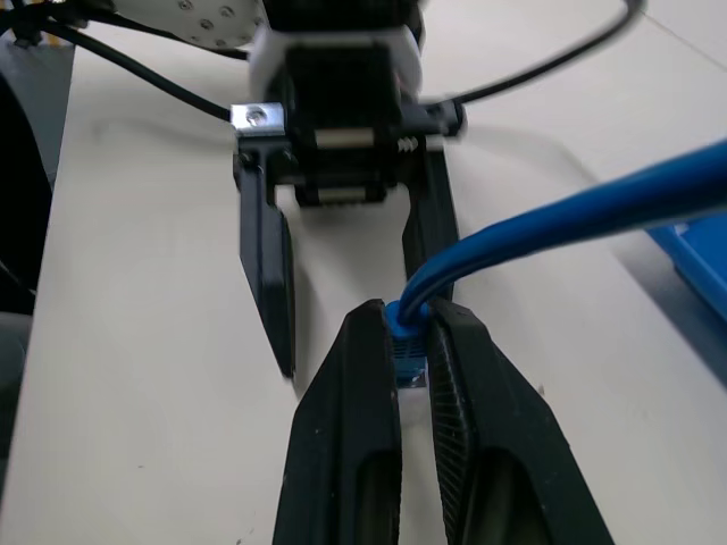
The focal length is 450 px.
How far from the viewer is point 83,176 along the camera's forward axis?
21.1 cm

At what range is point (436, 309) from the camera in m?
0.085

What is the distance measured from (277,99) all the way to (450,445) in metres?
0.132

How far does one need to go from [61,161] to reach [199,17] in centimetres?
9.7

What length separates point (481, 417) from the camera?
0.204 feet

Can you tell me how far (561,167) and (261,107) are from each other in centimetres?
14.2

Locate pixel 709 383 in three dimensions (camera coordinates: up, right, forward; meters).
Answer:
(-0.038, 0.122, 0.155)

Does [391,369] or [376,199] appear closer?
[391,369]

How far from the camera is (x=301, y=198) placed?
17.2 cm

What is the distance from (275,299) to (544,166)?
14.7 centimetres

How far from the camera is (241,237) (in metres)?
0.141

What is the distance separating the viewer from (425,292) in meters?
0.077

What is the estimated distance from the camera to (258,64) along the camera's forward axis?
15.4 cm

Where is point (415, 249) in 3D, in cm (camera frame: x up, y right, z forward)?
(0.8, 1.9, 14.5)

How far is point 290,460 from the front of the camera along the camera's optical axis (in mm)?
61

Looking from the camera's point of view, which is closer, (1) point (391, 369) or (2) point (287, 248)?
(1) point (391, 369)

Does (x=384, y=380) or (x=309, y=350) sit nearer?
(x=384, y=380)

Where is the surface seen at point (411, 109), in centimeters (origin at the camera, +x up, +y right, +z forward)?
(5.5, 1.8, 15.2)

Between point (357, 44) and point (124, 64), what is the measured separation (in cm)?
13.4

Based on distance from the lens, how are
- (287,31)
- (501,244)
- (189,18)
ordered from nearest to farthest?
(501,244), (287,31), (189,18)

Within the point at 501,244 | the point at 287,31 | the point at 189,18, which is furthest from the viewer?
the point at 189,18

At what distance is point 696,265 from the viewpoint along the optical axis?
0.155 meters

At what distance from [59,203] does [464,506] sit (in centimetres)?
21.5
